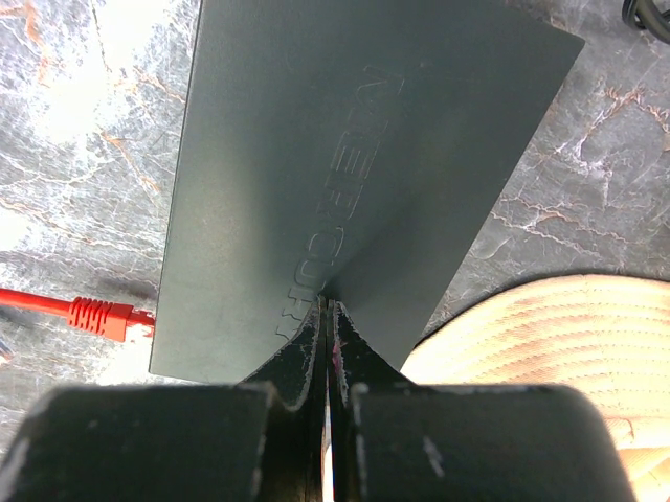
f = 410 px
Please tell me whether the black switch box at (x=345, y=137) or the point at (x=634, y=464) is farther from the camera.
The point at (x=634, y=464)
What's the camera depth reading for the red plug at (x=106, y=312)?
15.9 cm
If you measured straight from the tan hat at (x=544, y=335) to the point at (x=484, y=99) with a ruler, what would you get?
10.6 cm
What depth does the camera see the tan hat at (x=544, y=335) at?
16.9 cm
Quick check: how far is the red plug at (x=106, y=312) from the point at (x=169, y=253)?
4.4 cm
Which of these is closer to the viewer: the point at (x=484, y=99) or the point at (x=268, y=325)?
The point at (x=484, y=99)
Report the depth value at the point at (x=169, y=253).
14.0 cm
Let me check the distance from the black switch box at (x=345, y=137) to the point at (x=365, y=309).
6.4 cm
